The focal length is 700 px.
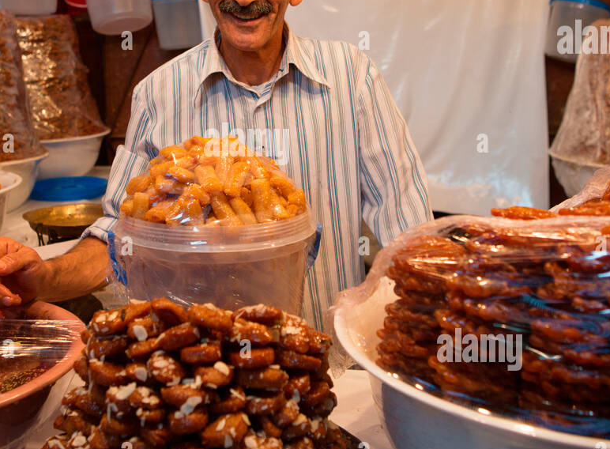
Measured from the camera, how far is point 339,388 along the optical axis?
119 cm

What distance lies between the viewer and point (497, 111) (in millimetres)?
3509

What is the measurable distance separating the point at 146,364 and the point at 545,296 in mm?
412

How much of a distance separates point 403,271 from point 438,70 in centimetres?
283

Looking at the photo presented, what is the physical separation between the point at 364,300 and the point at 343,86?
3.28 feet

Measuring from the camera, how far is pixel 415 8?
11.1 feet

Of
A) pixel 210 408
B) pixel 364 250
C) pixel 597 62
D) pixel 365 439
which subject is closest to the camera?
pixel 210 408

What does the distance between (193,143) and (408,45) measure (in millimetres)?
2432

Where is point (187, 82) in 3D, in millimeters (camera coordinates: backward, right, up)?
(-1819, -313, 378)

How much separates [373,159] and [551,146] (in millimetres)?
1973

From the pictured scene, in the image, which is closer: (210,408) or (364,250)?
(210,408)

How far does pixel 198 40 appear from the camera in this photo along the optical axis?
373cm

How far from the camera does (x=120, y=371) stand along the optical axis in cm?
75

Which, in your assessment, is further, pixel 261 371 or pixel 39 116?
pixel 39 116

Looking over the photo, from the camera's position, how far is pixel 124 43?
12.9ft

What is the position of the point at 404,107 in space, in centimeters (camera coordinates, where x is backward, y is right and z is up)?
(-353, 50, 59)

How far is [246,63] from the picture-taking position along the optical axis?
1.79m

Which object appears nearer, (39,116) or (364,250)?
(364,250)

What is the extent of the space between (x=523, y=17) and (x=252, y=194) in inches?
106

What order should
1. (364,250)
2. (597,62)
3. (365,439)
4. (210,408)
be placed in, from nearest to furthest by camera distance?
(210,408), (365,439), (364,250), (597,62)

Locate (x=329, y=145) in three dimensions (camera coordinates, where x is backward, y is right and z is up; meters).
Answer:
(-1.83, 0.06, 0.21)

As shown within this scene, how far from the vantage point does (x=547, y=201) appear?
11.6ft

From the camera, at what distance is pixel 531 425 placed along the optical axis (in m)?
0.71
